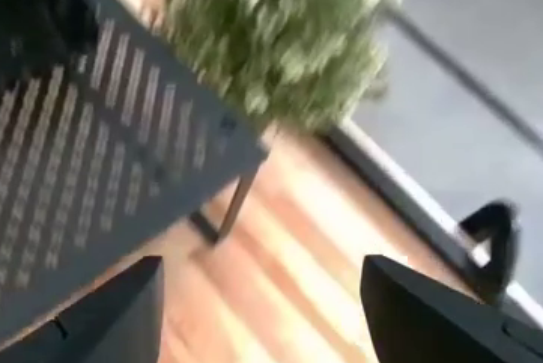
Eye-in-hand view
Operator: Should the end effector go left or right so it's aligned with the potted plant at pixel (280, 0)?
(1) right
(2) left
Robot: 1
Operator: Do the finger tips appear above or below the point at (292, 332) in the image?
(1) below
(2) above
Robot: 2
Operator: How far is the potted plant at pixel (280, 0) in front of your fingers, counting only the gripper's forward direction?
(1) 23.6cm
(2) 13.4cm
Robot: 1
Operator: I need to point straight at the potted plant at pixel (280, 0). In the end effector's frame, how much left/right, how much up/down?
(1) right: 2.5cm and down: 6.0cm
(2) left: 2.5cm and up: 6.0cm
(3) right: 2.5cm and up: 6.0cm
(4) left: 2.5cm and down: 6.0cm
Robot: 3
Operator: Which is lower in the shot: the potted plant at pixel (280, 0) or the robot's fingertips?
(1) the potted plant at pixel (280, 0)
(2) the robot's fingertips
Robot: 2
